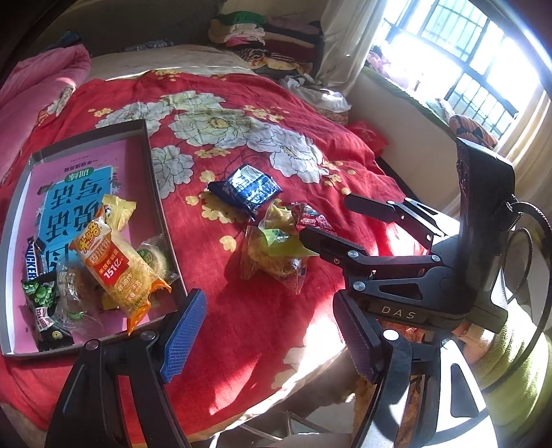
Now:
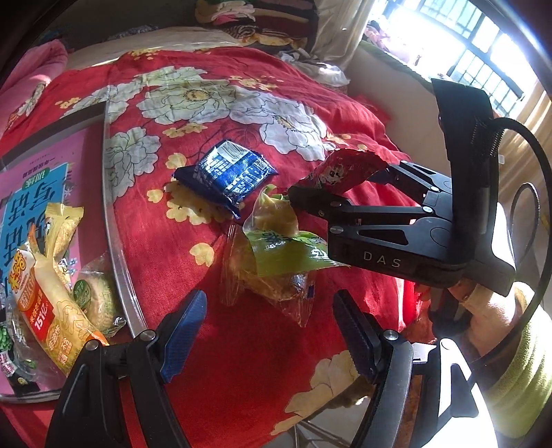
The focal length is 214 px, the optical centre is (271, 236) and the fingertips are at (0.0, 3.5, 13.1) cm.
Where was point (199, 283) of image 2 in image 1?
[226, 262]
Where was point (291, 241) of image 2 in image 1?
[291, 236]
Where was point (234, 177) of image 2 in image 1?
[252, 192]
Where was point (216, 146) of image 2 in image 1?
[239, 169]
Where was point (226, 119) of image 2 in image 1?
[244, 146]
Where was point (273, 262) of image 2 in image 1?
[278, 249]
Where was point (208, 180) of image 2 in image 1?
[234, 193]
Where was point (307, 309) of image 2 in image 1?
[301, 282]
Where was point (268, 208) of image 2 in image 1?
[276, 215]
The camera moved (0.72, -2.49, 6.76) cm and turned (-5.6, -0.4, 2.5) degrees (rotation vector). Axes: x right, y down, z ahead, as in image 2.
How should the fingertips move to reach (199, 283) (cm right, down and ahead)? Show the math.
Match in image 1: (226, 262)
Lens distortion: small
With the camera's turn undone = (226, 262) rotated by (5.6, 0.4, -2.5) degrees = (229, 243)
Disparity in y = 243 - 283 = -40 px
Pixels from centre = 243 - 236 = 7 px
Depth = (focal length * move down - pixels from centre * move ahead) / disparity = (214 * (-2.49) - 7 * 6.76) / (-40) = (-532.86 - 47.32) / (-40) = -580.18 / (-40) = 14.5 cm
Right of the camera ~ -5.2 cm
Down from the camera ~ 3.4 cm
From the fingertips = (right, down, depth) - fingertips = (-5.2, 3.4, 14.5) - (0.0, 3.5, 13.1) = (-5.2, -0.1, 1.4) cm
Is that point where the fingertips would close? no
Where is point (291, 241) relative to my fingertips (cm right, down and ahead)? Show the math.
Match in image 1: (291, 236)
Lens distortion: small
With the camera's turn undone = (291, 236) rotated by (5.6, 0.4, -2.5) degrees = (292, 214)
Disparity in y = 214 - 241 = -27 px
Pixels from centre = 214 - 236 = -22 px
Depth = (focal length * move down - pixels from centre * move ahead) / disparity = (214 * (-2.49) - (-22) * 6.76) / (-27) = (-532.86 - (-148.72)) / (-27) = -384.14 / (-27) = 14.2 cm
Right of the camera = (x - centre x) * depth / focal length = (291 - 271) * 14.2 / 214 = 1.3 cm
Down from the camera = (y - centre y) * depth / focal length = (241 - 236) * 14.2 / 214 = 0.3 cm
From the fingertips = (right, down, depth) - fingertips = (1.3, 0.3, 14.2) - (0.0, 3.5, 13.1) = (1.3, -3.2, 1.1) cm
Is that point where the fingertips would close? no
